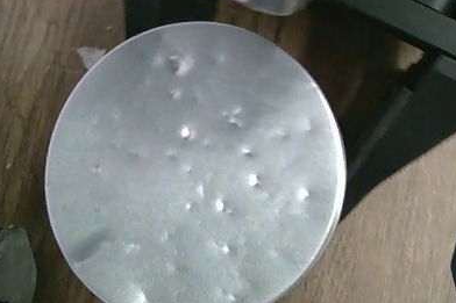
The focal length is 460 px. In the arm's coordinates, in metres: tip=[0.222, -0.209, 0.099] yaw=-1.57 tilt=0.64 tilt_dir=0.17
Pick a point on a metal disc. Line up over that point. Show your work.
Metal disc: at (196, 174)
Spot straight below the gripper: (253, 239)
Gap right in the image ≈ -0.015 m
Gap up in the image ≈ 0.016 m
Image right, in the arm's axes = (cos(yaw), sin(yaw)) = (cos(-1.57), sin(-1.57)) = (0.001, -1.000)
Image up, in the arm's axes = (-sin(yaw), cos(yaw)) = (1.000, 0.001)
Move = gap right · image right + gap up · image up = -0.015 · (0.001, -1.000) + 0.016 · (1.000, 0.001) = (0.016, 0.015) m
Goal = tip + move = (0.222, -0.209) + (0.016, 0.015) = (0.238, -0.194) m
Length of the move = √(0.016² + 0.015²) = 0.022 m
Lined up to begin with (within 0.02 m)? 0.022 ≥ 0.02, so no
